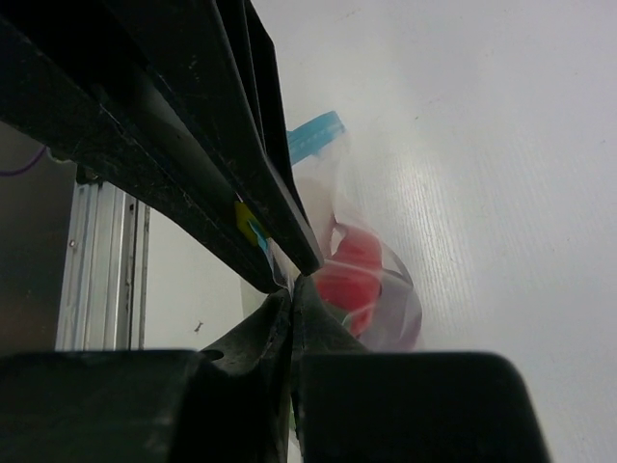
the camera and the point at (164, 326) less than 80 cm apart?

yep

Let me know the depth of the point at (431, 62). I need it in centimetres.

It's about 41.8 cm away.

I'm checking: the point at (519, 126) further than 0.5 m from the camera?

nope

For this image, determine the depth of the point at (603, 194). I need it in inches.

About 12.8 in from the camera.

